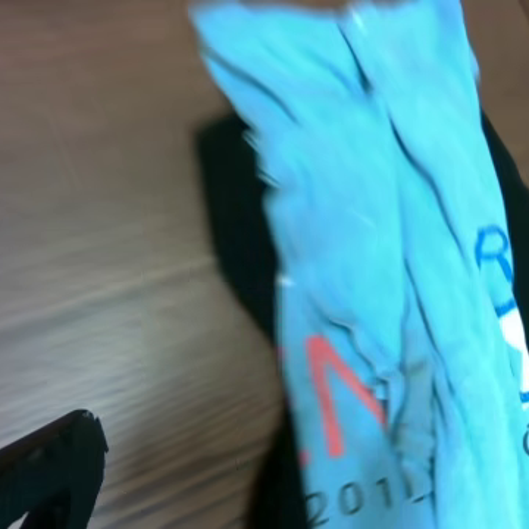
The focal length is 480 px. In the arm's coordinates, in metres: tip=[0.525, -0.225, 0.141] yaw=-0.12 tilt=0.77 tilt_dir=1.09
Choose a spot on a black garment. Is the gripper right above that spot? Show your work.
Black garment: pixel (243, 243)
Where the gripper would land: (227, 416)
Error right in the image ≈ 0.000 m
Error up in the image ≈ 0.082 m
Image right, in the arm's axes = (cos(yaw), sin(yaw)) = (cos(-0.12), sin(-0.12)) = (0.993, -0.120)
Image up, in the arm's axes = (-sin(yaw), cos(yaw)) = (0.120, 0.993)
Move = error right * image right + error up * image up = 0.000 * (0.993, -0.120) + 0.082 * (0.120, 0.993) = (0.010, 0.081) m
New position = tip + move = (0.525, -0.225) + (0.010, 0.081) = (0.535, -0.144) m
Distance to move = sqrt(0.010^2 + 0.081^2) = 0.082 m
Lined up (within 0.02 m)? 0.082 >= 0.02, so no
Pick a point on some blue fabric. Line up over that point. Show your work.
Blue fabric: pixel (347, 85)
Where the gripper would land: (227, 416)
Error right in the image ≈ 0.050 m
Error up in the image ≈ 0.174 m
Image right, in the arm's axes = (cos(yaw), sin(yaw)) = (cos(-0.12), sin(-0.12)) = (0.993, -0.120)
Image up, in the arm's axes = (-sin(yaw), cos(yaw)) = (0.120, 0.993)
Move = error right * image right + error up * image up = 0.050 * (0.993, -0.120) + 0.174 * (0.120, 0.993) = (0.071, 0.167) m
New position = tip + move = (0.525, -0.225) + (0.071, 0.167) = (0.596, -0.058) m
Distance to move = sqrt(0.071^2 + 0.167^2) = 0.181 m
Lined up already (within 0.02 m)? 0.181 >= 0.02, so no
